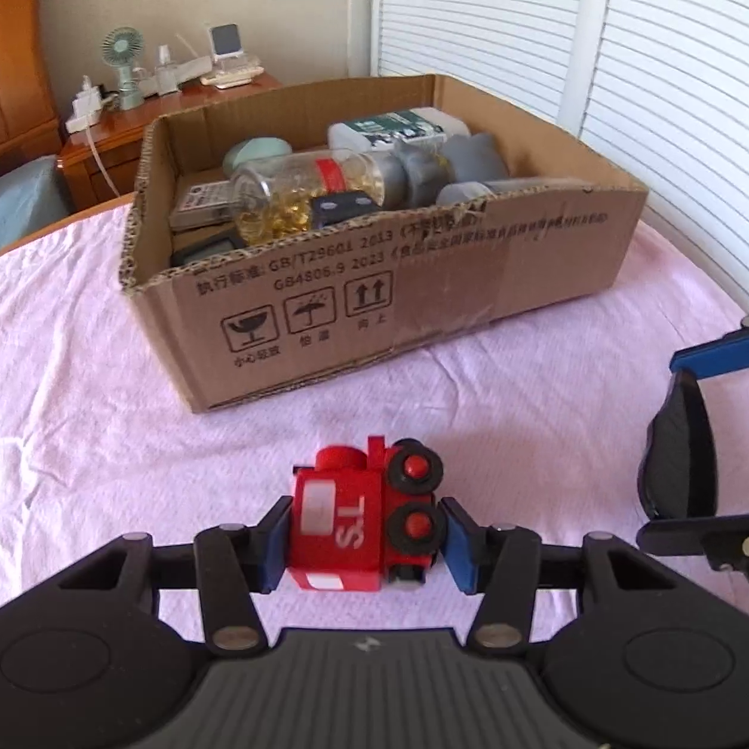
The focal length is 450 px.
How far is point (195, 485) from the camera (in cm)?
17.1
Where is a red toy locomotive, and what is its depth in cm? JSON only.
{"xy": [367, 521], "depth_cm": 13.1}
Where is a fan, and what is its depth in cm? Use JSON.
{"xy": [121, 55], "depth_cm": 62.3}
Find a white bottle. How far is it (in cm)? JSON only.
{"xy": [168, 85], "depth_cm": 73.9}
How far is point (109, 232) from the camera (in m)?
0.29
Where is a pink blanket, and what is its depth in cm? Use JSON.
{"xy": [65, 443], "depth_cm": 18.0}
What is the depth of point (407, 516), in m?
0.13
